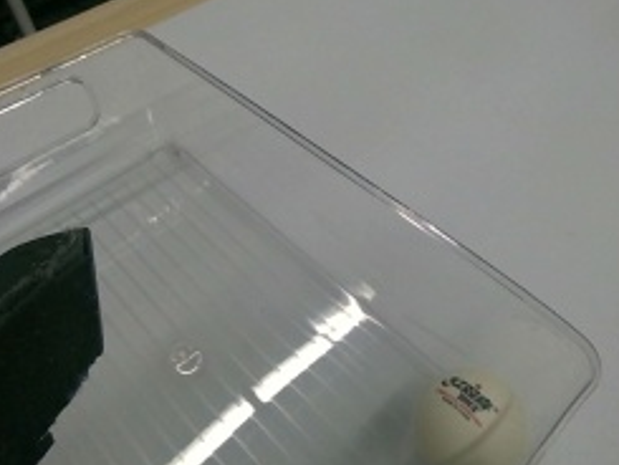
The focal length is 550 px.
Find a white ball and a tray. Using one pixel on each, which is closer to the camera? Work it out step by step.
White ball: at (468, 410), depth ≈ 18.6 cm
Tray: at (296, 304), depth ≈ 26.7 cm
Comparison: 18.6 < 26.7
Closer: white ball
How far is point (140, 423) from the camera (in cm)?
23.2
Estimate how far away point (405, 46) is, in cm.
40.8
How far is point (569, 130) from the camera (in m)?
0.34
